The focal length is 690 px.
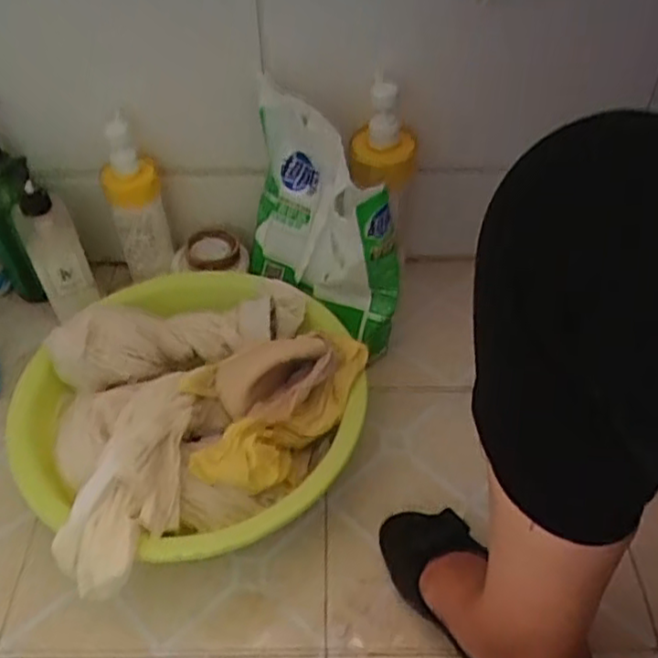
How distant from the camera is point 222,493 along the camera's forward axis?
64.9 centimetres

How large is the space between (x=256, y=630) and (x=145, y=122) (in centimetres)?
69.6

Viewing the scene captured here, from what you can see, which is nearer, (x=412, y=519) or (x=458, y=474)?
(x=412, y=519)

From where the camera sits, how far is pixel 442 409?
2.794 feet

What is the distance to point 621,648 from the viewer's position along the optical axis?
0.64 meters

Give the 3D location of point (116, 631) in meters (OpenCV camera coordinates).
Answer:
(-0.194, 0.276, 0.632)

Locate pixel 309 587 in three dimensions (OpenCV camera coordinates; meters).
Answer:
(-0.019, 0.246, 0.658)

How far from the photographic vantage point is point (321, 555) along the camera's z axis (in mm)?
685

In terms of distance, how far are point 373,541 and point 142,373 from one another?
0.30 m

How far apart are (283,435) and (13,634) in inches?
12.13

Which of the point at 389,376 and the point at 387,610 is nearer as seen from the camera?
the point at 387,610

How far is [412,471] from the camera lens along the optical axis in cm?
77.2

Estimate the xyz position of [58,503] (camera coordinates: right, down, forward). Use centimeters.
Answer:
(-24.8, 16.0, 63.4)

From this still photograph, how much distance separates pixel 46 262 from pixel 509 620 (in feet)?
2.16

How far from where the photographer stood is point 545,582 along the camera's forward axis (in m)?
0.48

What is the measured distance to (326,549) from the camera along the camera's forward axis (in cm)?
69.3

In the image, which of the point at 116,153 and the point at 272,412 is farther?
the point at 116,153

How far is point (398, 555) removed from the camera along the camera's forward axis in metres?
0.66

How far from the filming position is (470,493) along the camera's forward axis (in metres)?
0.75

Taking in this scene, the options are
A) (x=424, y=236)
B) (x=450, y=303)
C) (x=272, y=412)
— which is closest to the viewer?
(x=272, y=412)

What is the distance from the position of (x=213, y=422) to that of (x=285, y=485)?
0.321ft

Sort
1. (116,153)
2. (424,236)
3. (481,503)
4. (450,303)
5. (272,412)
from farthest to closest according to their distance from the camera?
(424,236)
(450,303)
(116,153)
(481,503)
(272,412)

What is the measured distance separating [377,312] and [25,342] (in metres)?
0.43
